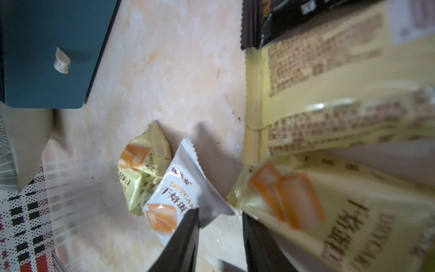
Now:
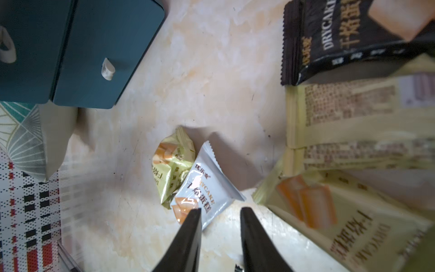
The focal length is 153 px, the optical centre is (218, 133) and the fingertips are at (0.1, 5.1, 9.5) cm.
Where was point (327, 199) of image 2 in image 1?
[308, 190]
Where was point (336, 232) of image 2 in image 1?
[326, 232]
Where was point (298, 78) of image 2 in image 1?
[261, 39]
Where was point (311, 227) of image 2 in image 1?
[296, 228]
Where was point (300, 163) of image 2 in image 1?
[265, 147]
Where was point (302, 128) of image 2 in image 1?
[266, 101]
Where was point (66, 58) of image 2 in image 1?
[6, 50]
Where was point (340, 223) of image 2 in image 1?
[329, 219]
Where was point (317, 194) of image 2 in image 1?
[296, 184]
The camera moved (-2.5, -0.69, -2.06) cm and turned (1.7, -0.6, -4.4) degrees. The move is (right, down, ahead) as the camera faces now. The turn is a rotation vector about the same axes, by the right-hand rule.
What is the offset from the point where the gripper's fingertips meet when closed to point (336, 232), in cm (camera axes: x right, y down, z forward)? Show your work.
Same point in image 1: (326, 232)
Lens distortion: small
Without the rotation = (326, 232) rotated by (-1.7, 0.6, 4.4) degrees = (322, 248)
Disparity in y = 248 - 232 = 16 px
Pixels from centre = 248 - 133 = 115 px
Depth = (focal length * move down - pixels from centre * move ahead) / disparity = (153 * (-0.69) - 115 * (-2.06)) / 16 = (-105.57 - (-236.9)) / 16 = 131.33 / 16 = 8.2 cm
Right of the camera ~ 6.4 cm
Down from the camera ~ 5.0 cm
From the fingertips = (right, down, depth) - fingertips = (6.4, 5.0, 8.2) - (0.1, 5.1, 9.5) = (6.3, -0.1, -1.3) cm
Is that point where the fingertips would close? no
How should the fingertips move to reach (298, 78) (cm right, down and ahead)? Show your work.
Same point in image 1: (261, 39)
Lens distortion: small
Without the rotation = (261, 39) rotated by (-1.7, 0.6, 4.4) degrees = (269, 48)
Disparity in y = 48 - 78 = -30 px
Pixels from centre = 48 - 133 = -85 px
Depth = (focal length * move down - pixels from centre * move ahead) / disparity = (153 * (-0.69) - (-85) * (-2.06)) / (-30) = (-105.57 - 175.1) / (-30) = -280.67 / (-30) = 9.4 cm
Right of the camera ~ 4.9 cm
Down from the camera ~ -3.2 cm
From the fingertips = (right, down, depth) - fingertips = (4.9, -3.2, 9.4) - (0.1, 5.1, 9.5) = (4.8, -8.3, -0.1) cm
Is that point where the fingertips would close? no
